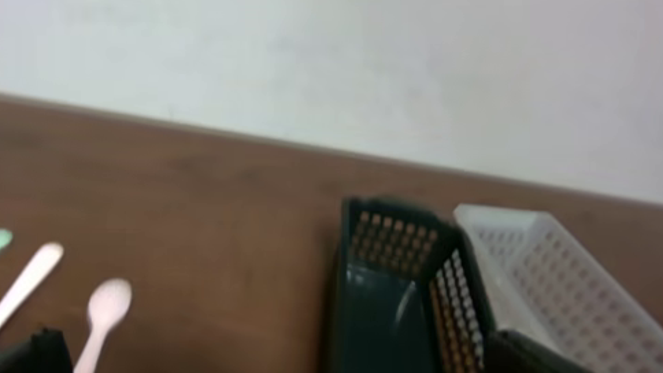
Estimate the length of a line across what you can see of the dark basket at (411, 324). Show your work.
Physical span ≈ 12.9 cm
Edges: (329, 320), (492, 320)
Apparent span = 492 − 329 = 163 px
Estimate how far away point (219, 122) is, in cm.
65.0
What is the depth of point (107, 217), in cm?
46.9
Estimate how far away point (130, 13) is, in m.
0.55
